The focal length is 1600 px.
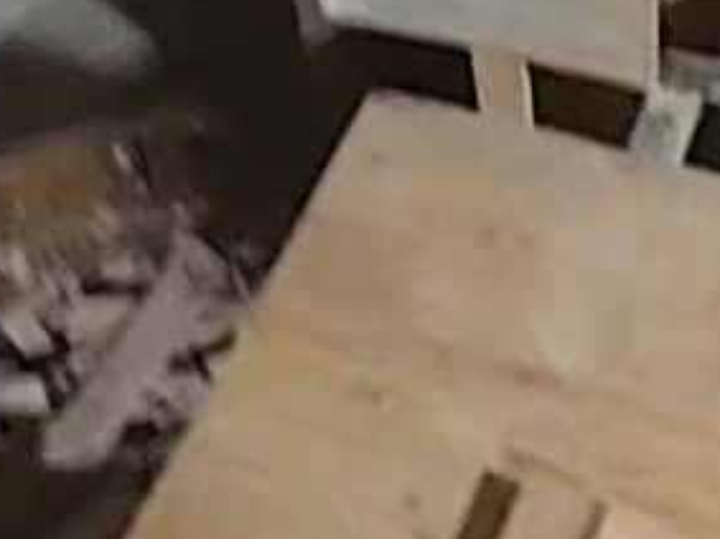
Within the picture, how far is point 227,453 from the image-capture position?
942mm

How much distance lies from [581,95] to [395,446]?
0.271m

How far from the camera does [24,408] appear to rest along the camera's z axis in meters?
1.572

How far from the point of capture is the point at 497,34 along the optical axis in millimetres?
972

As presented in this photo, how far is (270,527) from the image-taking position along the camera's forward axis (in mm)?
909

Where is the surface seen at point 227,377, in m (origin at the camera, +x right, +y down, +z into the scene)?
(-0.080, 0.066, 0.970)

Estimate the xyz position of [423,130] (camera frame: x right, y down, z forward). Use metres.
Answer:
(0.041, -0.090, 1.034)

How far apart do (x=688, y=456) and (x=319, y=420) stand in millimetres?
216

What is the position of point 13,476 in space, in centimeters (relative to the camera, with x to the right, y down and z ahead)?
(-32.8, 19.7, 151.5)

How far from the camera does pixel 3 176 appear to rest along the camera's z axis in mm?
1521

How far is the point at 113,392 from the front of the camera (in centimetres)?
158.7

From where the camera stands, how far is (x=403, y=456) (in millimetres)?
927

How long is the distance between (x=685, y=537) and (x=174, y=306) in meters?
0.851

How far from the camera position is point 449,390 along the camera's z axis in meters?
0.945

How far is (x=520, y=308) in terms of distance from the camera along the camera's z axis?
963mm
